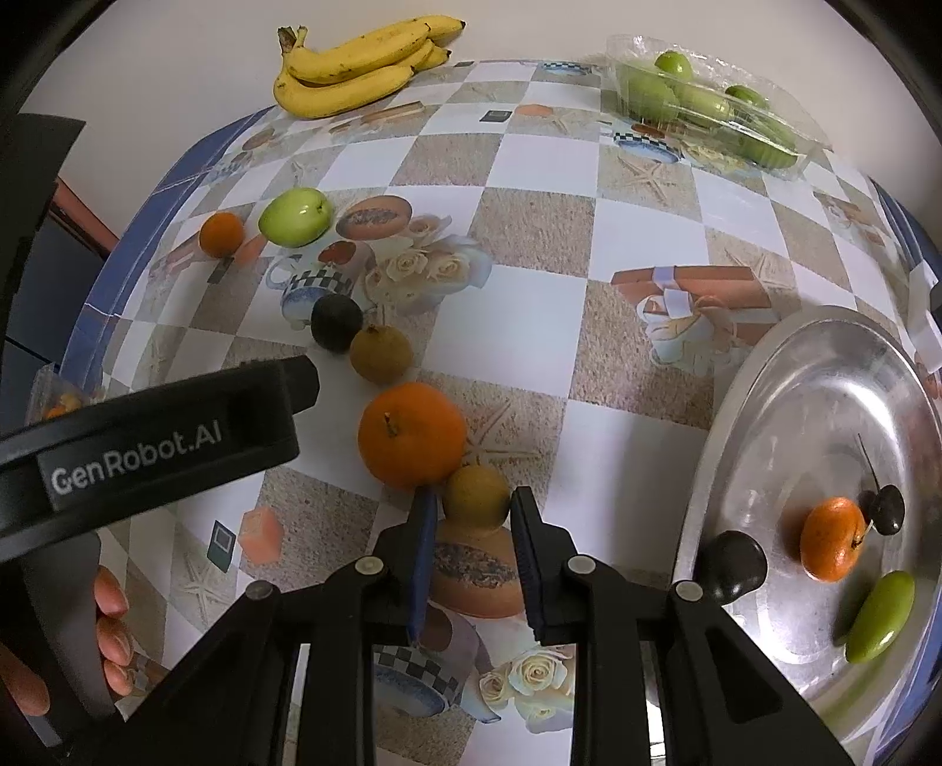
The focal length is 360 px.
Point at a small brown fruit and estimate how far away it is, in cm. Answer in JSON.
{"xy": [381, 352], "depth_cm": 14.6}
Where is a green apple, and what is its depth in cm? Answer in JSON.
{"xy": [299, 214], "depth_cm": 17.9}
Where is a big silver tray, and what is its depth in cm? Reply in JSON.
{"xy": [760, 456], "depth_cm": 12.3}
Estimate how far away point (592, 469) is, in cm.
13.8
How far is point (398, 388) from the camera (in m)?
0.130
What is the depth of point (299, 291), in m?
0.194
